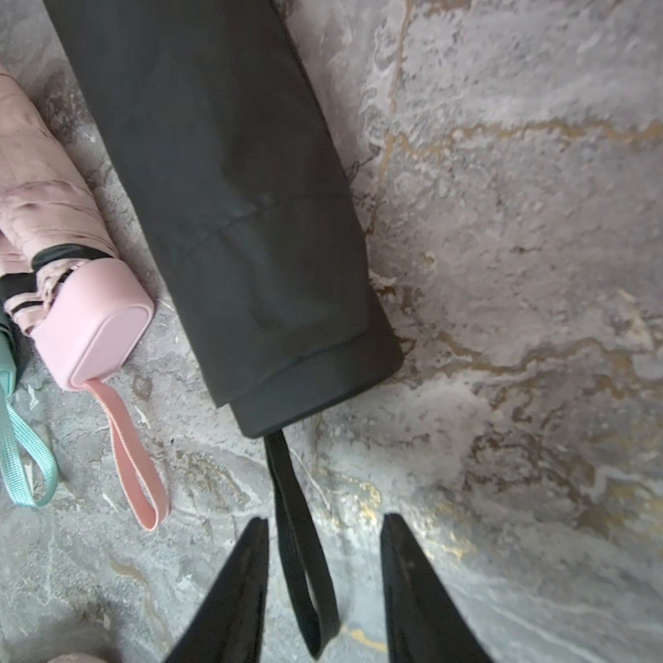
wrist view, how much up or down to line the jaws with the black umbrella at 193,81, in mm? 98 up
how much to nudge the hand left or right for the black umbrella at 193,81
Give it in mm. 36 left
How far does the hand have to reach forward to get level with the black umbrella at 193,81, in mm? 48
